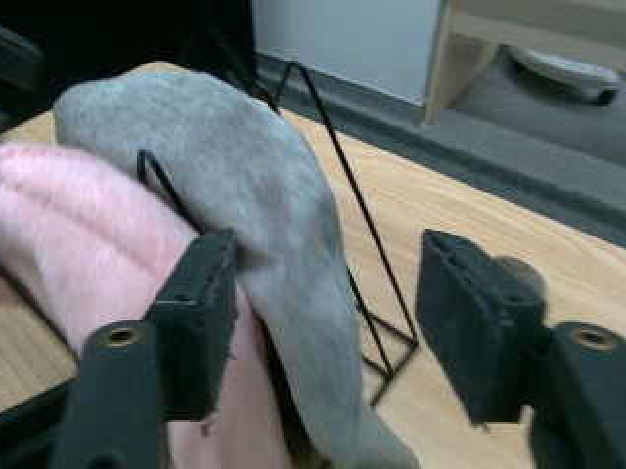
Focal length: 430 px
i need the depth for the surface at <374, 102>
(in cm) Around 155.1 cm
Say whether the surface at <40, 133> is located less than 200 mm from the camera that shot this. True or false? False
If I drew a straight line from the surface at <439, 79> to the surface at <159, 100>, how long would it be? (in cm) Around 140.7 cm
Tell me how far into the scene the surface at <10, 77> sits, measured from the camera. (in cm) Around 21.7 cm
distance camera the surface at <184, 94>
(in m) Around 0.137 m
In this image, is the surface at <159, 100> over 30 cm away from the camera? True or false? False
